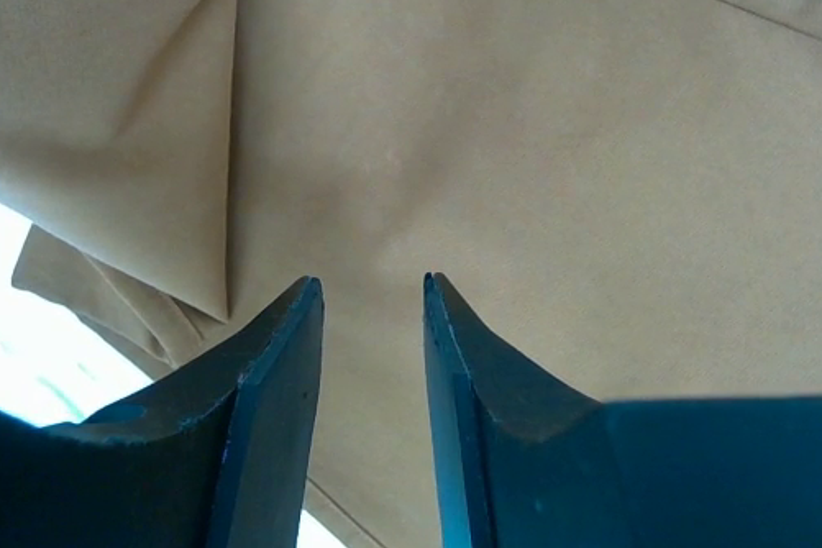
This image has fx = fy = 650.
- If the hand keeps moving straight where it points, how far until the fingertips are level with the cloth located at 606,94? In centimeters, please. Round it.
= 7
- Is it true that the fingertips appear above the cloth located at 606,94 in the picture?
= No.
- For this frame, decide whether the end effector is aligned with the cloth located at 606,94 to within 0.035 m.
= No.
